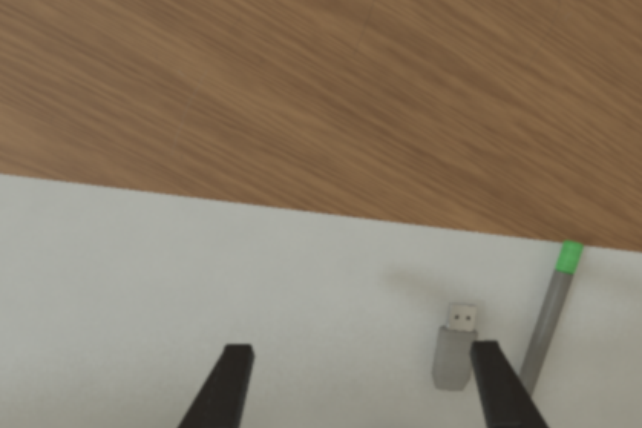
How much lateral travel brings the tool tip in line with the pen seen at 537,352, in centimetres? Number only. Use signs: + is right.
8.0
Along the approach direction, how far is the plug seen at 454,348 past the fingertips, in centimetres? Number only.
3.7
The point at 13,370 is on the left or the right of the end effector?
left
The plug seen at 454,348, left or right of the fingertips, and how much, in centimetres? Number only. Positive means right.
4.0
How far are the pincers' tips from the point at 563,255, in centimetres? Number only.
11.0
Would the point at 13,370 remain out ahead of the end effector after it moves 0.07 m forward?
No.
